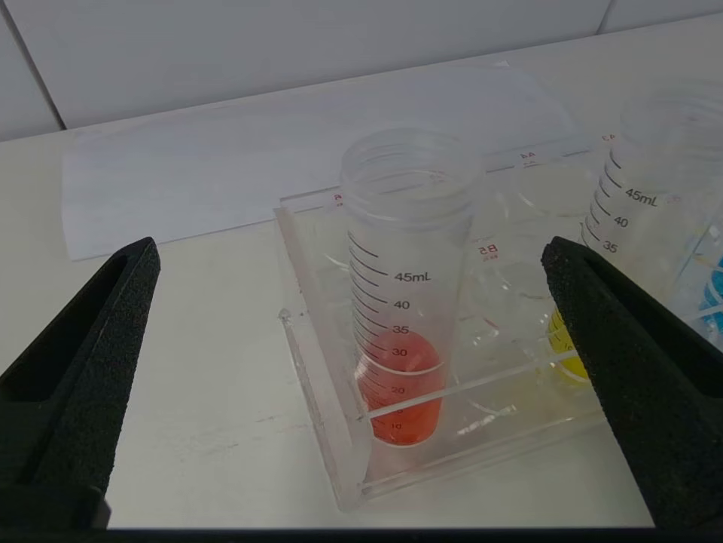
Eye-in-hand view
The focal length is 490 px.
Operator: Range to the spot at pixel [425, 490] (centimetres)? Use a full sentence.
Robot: The estimated depth of the spot at pixel [425, 490] from the camera is 18.4 cm.
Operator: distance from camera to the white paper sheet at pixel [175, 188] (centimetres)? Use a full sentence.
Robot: The white paper sheet at pixel [175, 188] has a depth from the camera of 26.4 cm.
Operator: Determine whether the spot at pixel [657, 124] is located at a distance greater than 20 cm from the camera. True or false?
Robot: false
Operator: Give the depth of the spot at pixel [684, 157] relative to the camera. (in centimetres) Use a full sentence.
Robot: The z-distance from the camera to the spot at pixel [684, 157] is 12.2 cm.
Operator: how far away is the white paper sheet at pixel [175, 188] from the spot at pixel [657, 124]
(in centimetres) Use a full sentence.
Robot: As the crow flies, the spot at pixel [657, 124] to the white paper sheet at pixel [175, 188] is 22.5 cm.
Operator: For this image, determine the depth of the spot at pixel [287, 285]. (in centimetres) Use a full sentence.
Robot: The z-distance from the camera to the spot at pixel [287, 285] is 23.2 cm.
